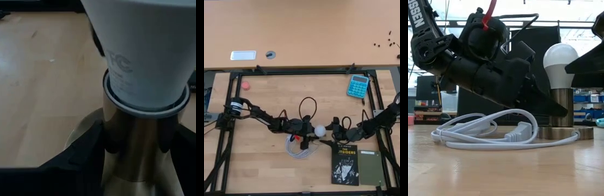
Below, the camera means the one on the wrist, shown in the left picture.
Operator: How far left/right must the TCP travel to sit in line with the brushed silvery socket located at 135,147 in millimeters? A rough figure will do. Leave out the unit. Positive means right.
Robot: -3
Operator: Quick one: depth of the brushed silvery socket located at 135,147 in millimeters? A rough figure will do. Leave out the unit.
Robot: 83
